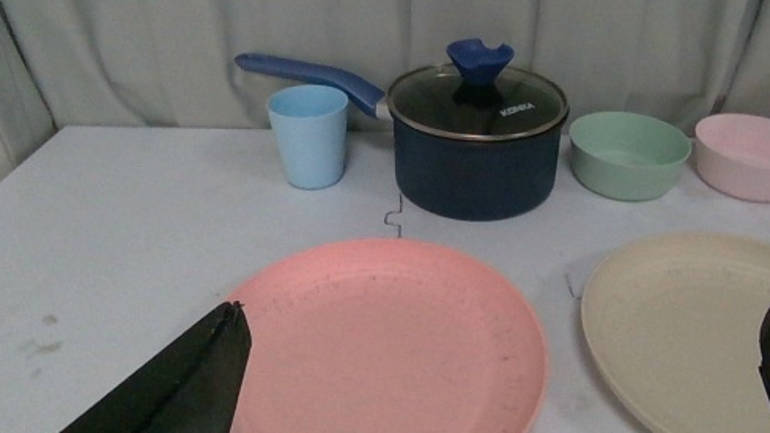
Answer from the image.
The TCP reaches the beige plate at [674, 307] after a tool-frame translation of 6.8 inches to the right, 10.0 inches down and 11.2 inches forward.
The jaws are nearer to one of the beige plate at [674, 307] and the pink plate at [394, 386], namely the pink plate.
